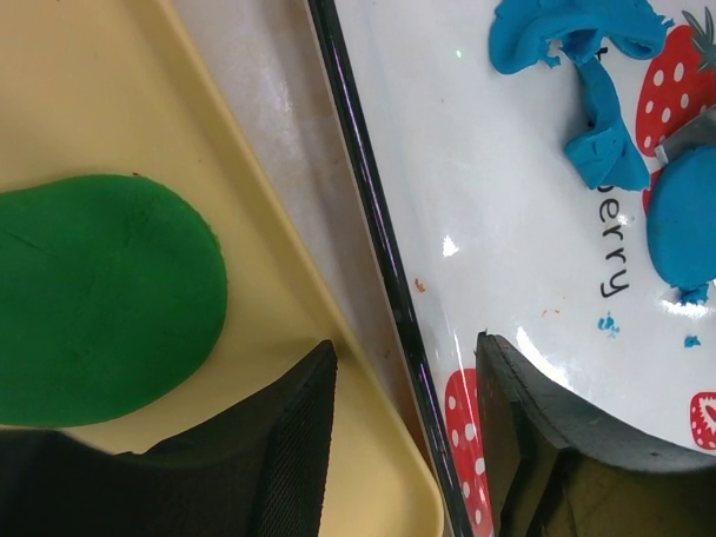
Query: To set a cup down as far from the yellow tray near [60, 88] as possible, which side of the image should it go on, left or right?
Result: right
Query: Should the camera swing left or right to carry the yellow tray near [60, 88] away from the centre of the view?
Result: right
